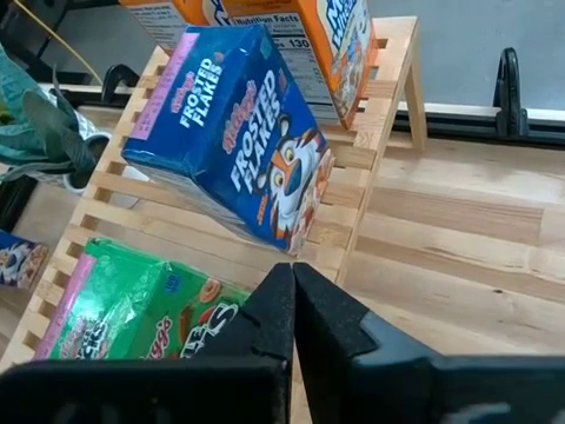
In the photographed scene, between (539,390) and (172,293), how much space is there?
0.12 meters

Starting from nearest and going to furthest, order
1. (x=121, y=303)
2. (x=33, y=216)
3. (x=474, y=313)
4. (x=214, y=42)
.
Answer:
(x=121, y=303)
(x=214, y=42)
(x=474, y=313)
(x=33, y=216)

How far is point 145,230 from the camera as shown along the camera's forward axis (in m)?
0.30

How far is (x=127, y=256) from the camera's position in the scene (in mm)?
135

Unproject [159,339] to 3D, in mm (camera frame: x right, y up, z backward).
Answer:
(-43, -45, -131)

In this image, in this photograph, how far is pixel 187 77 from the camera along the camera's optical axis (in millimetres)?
156

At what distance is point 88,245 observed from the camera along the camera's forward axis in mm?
144

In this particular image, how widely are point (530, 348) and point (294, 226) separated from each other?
0.789ft

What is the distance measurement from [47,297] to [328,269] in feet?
0.81

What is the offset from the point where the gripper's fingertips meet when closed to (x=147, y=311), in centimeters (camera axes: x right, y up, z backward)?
(-4.9, -1.5, -1.6)

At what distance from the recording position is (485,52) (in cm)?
133.6

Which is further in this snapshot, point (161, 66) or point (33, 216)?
point (33, 216)

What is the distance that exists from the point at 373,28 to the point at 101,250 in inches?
9.81

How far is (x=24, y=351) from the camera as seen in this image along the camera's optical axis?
305 mm

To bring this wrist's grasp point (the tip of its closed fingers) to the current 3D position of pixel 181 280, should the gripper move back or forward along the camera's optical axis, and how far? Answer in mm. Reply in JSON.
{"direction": "forward", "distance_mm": 28}

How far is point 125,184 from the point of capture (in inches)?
13.12

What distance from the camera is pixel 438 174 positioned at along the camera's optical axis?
405 mm

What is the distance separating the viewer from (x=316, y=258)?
23.9cm

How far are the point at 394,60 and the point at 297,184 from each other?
12.7 cm

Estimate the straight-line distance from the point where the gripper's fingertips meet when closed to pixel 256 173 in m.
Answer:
0.08

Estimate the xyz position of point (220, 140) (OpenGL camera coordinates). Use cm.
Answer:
(-2.5, 2.8, -15.0)

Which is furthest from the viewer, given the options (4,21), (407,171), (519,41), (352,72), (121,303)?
(4,21)

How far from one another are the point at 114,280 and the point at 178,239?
0.16 metres

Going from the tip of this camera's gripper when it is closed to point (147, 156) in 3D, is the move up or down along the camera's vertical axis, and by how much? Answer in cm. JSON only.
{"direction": "up", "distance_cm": 4.1}

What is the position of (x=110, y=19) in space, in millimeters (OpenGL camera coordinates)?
(-1174, 1309, -2508)

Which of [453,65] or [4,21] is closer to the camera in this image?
[453,65]

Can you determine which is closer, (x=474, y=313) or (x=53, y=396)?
(x=53, y=396)
